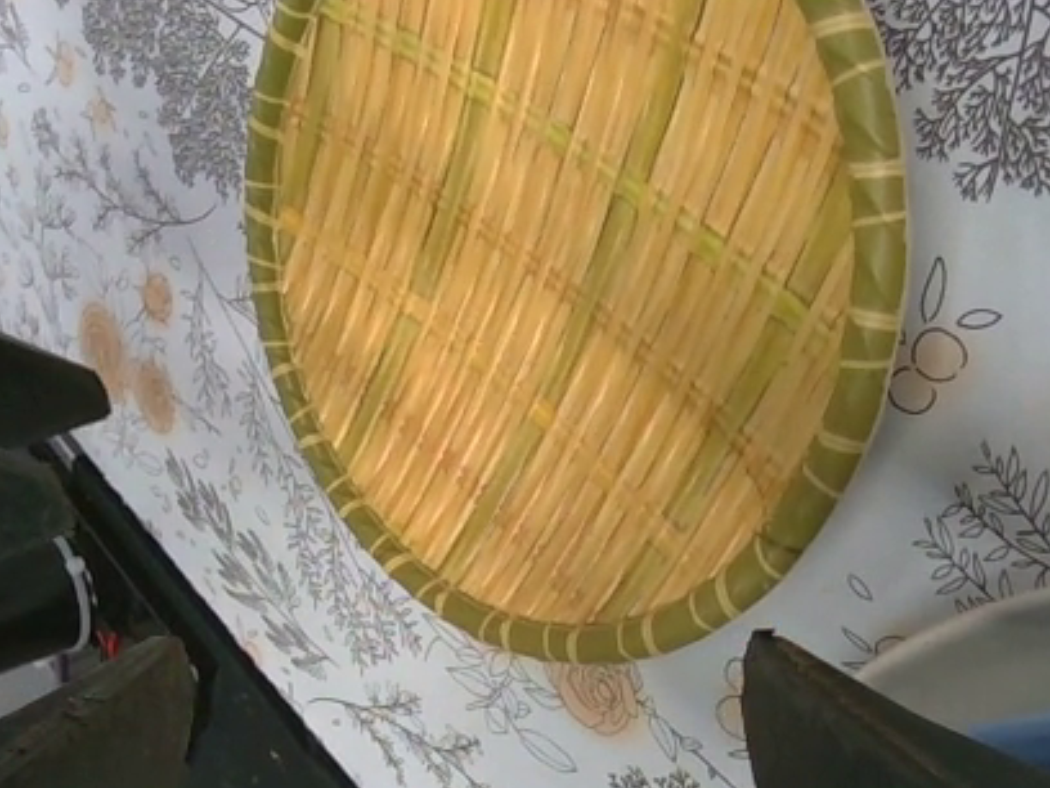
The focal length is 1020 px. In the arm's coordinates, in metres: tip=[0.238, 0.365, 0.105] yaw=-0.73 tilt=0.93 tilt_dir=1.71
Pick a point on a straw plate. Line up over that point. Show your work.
Straw plate: pixel (580, 209)
Where the gripper would land: (723, 548)
Gap right in the picture ~ -0.045 m
Gap up in the picture ~ 0.062 m
Picture right, in the arm's axes = (cos(yaw), sin(yaw)) = (cos(-0.73), sin(-0.73)) = (0.745, -0.667)
Picture up, in the arm's axes = (-sin(yaw), cos(yaw)) = (0.667, 0.745)
Move = gap right * picture right + gap up * picture up = -0.045 * (0.745, -0.667) + 0.062 * (0.667, 0.745) = (0.008, 0.076) m
New position = tip + move = (0.238, 0.365) + (0.008, 0.076) = (0.246, 0.441) m
Length of the move = sqrt(0.008**2 + 0.076**2) = 0.076 m
Lined up before moving (within 0.02 m)? 0.076 >= 0.02, so no
